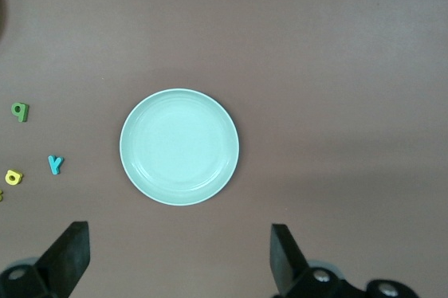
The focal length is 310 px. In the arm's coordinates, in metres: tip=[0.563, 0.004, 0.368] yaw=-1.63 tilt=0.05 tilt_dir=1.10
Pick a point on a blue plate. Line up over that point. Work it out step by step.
Blue plate: at (178, 141)
Where the gripper would land: (204, 132)
Gap right in the picture ≈ -0.044 m
Gap up in the picture ≈ -0.016 m
Picture right, in the arm's axes = (cos(yaw), sin(yaw)) = (cos(-1.63), sin(-1.63)) = (-0.059, -0.998)
Picture up, in the arm's axes = (-sin(yaw), cos(yaw)) = (0.998, -0.059)
Move = gap right × picture right + gap up × picture up = -0.044 × (-0.059, -0.998) + (-0.016) × (0.998, -0.059) = (-0.013, 0.045) m
Target = tip + move = (0.563, 0.004) + (-0.013, 0.045) = (0.550, 0.049) m
Length of the move = √((-0.013)² + 0.045²) = 0.047 m
Lined up before the move (within 0.02 m)? 0.047 ≥ 0.02, so no
